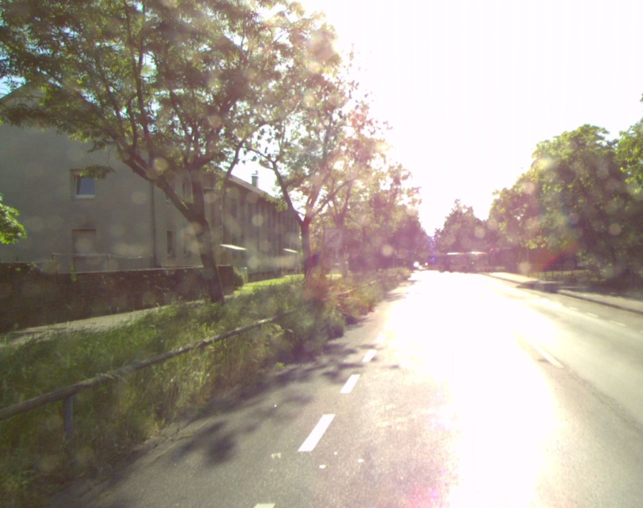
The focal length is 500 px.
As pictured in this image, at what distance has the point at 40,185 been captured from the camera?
26.5 metres

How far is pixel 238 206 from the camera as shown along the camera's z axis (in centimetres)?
3838

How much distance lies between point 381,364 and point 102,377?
3.95 meters

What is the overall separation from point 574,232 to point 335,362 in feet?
71.7

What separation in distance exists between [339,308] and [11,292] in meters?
7.53

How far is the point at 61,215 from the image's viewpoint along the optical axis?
86.4 ft

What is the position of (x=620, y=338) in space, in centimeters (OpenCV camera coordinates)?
(660, 185, 987)

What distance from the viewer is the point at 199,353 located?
23.0 feet

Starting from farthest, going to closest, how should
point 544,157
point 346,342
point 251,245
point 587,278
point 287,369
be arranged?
point 251,245 > point 544,157 > point 587,278 > point 346,342 > point 287,369

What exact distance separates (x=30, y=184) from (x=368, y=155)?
1543cm

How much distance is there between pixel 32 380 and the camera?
609cm

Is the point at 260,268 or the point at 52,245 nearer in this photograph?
the point at 52,245

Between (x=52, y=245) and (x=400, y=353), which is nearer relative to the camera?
(x=400, y=353)

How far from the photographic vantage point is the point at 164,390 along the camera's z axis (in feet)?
20.7

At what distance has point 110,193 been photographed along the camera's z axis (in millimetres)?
25999

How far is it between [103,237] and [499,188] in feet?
95.6

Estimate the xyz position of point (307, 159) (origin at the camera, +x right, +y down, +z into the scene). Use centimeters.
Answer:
(-32, -446, 2498)

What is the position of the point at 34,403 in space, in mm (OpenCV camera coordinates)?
(-2614, 1439, 5544)

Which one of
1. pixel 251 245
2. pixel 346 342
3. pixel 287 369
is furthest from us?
pixel 251 245

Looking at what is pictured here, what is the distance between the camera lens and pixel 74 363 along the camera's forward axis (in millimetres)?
7054

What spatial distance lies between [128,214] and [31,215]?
4162mm

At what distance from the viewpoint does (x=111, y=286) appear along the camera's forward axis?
16811 millimetres

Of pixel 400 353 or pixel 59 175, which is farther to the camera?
pixel 59 175
